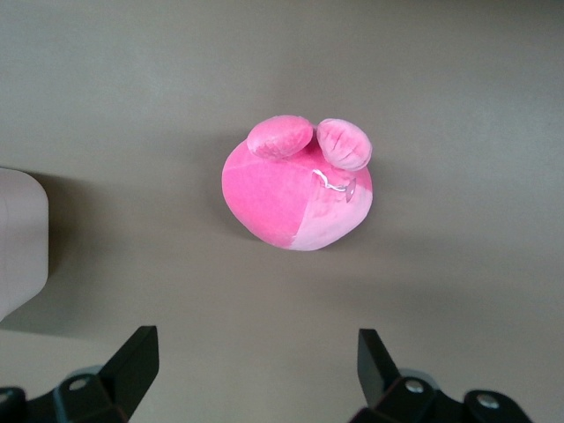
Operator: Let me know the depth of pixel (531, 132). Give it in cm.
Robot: 47.2 centimeters
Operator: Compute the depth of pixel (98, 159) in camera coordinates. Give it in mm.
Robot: 490 millimeters
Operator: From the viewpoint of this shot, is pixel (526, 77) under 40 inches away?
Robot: yes
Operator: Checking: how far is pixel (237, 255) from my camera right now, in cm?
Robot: 51.4 centimeters
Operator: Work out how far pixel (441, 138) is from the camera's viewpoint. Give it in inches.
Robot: 18.7 inches
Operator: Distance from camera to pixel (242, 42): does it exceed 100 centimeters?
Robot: no
